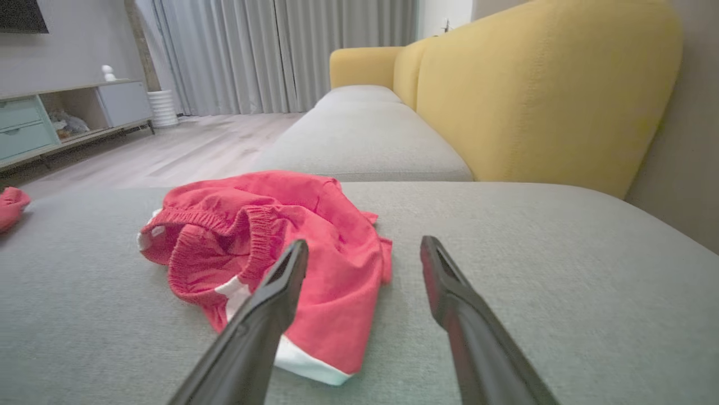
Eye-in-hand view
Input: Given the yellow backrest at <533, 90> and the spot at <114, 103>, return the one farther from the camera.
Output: The spot at <114, 103>, by depth.
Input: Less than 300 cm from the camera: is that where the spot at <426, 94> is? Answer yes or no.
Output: Yes
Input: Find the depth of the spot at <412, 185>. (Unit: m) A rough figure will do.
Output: 0.45 m or so.
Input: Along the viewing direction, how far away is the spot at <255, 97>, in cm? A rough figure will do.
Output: About 351 cm from the camera.
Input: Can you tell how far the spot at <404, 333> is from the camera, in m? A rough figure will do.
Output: It's about 0.20 m away.
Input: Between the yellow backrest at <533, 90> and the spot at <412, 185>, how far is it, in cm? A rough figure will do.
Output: Just about 31 cm.
